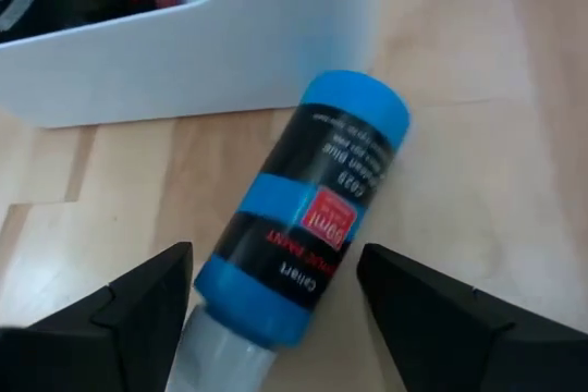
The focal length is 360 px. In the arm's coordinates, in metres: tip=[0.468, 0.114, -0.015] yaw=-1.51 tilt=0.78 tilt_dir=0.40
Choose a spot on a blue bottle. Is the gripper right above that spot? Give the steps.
Blue bottle: at (266, 272)
Spot straight below the gripper: (281, 256)
Offset right in the image ≈ 0.001 m
Offset up in the image ≈ -0.008 m
Image right, in the arm's axes = (cos(yaw), sin(yaw)) = (cos(-1.51), sin(-1.51)) = (0.061, -0.998)
Image up, in the arm's axes = (-sin(yaw), cos(yaw)) = (0.998, 0.061)
Move = offset right × image right + offset up × image up = 0.001 × (0.061, -0.998) + (-0.008) × (0.998, 0.061) = (-0.008, -0.001) m
Target = tip + move = (0.468, 0.114) + (-0.008, -0.001) = (0.460, 0.113) m
Distance to move = √((-0.008)² + (-0.001)²) = 0.008 m
Lined up (within 0.02 m)? 0.008 < 0.02, so yes
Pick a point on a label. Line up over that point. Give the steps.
Label: at (331, 156)
Spot straight below the gripper: (281, 256)
Offset right in the image ≈ 0.018 m
Offset up in the image ≈ 0.023 m
Image right, in the arm's axes = (cos(yaw), sin(yaw)) = (cos(-1.51), sin(-1.51)) = (0.061, -0.998)
Image up, in the arm's axes = (-sin(yaw), cos(yaw)) = (0.998, 0.061)
Move = offset right × image right + offset up × image up = 0.018 × (0.061, -0.998) + 0.023 × (0.998, 0.061) = (0.024, -0.017) m
Target = tip + move = (0.468, 0.114) + (0.024, -0.017) = (0.492, 0.097) m
Distance to move = √(0.024² + (-0.017)²) = 0.029 m
Lined up already (within 0.02 m)? 0.029 ≥ 0.02, so no
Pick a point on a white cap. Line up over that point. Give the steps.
White cap: at (222, 364)
Spot straight below the gripper: (281, 256)
Offset right in the image ≈ -0.013 m
Offset up in the image ≈ -0.030 m
Image right, in the arm's axes = (cos(yaw), sin(yaw)) = (cos(-1.51), sin(-1.51)) = (0.061, -0.998)
Image up, in the arm's axes = (-sin(yaw), cos(yaw)) = (0.998, 0.061)
Move = offset right × image right + offset up × image up = -0.013 × (0.061, -0.998) + (-0.030) × (0.998, 0.061) = (-0.031, 0.011) m
Target = tip + move = (0.468, 0.114) + (-0.031, 0.011) = (0.437, 0.125) m
Distance to move = √((-0.031)² + 0.011²) = 0.033 m
Lined up already (within 0.02 m)? 0.033 ≥ 0.02, so no
